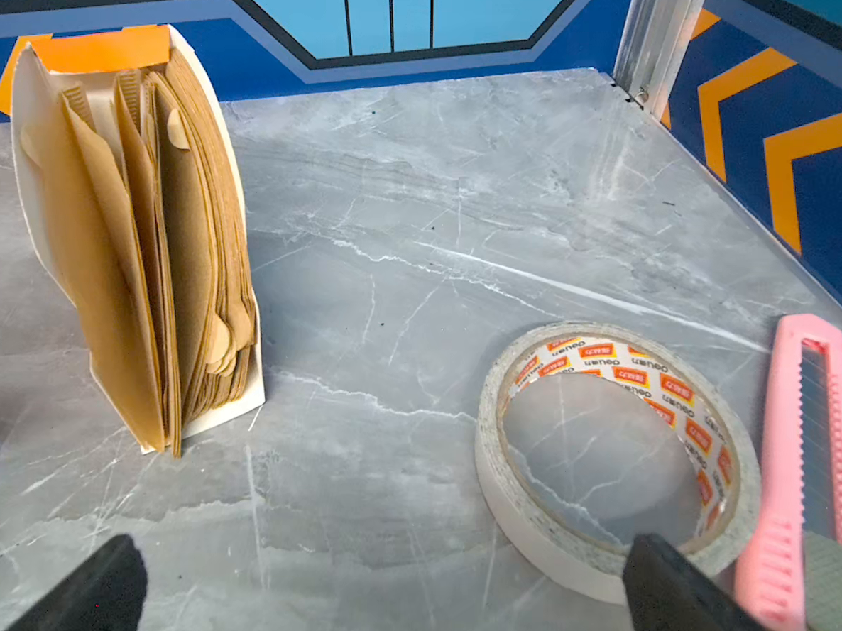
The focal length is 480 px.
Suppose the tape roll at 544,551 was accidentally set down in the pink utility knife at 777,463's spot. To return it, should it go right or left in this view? Left
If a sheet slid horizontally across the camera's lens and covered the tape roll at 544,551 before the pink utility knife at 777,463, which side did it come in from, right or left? Left
